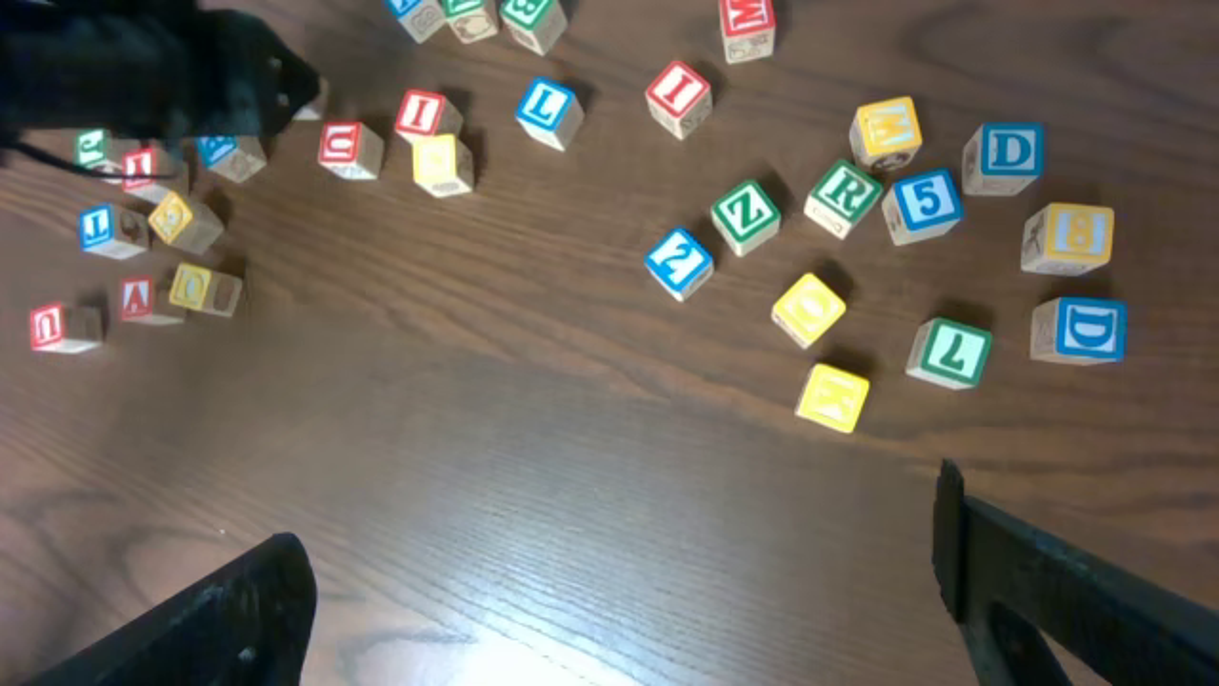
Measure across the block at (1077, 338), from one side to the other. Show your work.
True size ≈ 3.5 cm
Edge pixels: (1076, 364), (1081, 298)
Size in the image = √((1081 − 1076)² + (364 − 298)²) = 66 px
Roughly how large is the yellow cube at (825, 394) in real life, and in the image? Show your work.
True size ≈ 3.2 cm
Edge pixels: (804, 387), (862, 408)
Size in the image = √((862 − 804)² + (408 − 387)²) = 62 px
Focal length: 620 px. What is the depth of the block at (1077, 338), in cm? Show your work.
Depth = focal length × true size ÷ size in the image = 620 × 3.5 ÷ 66 = 32.9 cm
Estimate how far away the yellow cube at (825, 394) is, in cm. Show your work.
Depth = focal length × true size ÷ size in the image = 620 × 3.2 ÷ 62 = 32.0 cm
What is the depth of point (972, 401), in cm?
35.0
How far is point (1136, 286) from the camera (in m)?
0.340
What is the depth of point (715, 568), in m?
0.368
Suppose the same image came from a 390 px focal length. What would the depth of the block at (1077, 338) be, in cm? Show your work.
Depth = focal length × true size ÷ size in the image = 390 × 3.5 ÷ 66 = 20.7 cm
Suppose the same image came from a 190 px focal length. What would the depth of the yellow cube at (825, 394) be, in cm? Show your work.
Depth = focal length × true size ÷ size in the image = 190 × 3.2 ÷ 62 = 9.8 cm
